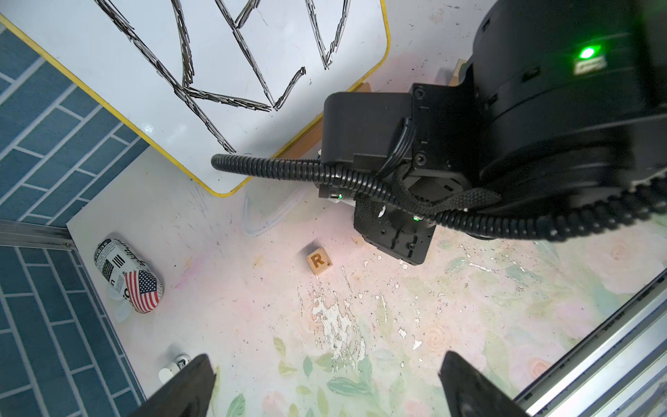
Prompt: farther from camera: the point at 440,113 or the point at 58,397?
Options: the point at 58,397 | the point at 440,113
Response: the point at 58,397

Prompt: farther from camera: the point at 165,357 or the point at 553,35?
Options: the point at 165,357 | the point at 553,35
Response: the point at 165,357

Prompt: Say the depth of the point at 344,340.
Options: 36.2 in | 14.1 in | 22.6 in
Response: 14.1 in

Prompt: Find out if the point at 355,282 is farther than 30 in from the camera
Options: No | Yes
Response: No

Prompt: What's the distance from my viewpoint to the point at 360,31?
Options: 12.6 in | 23.1 in
Response: 12.6 in

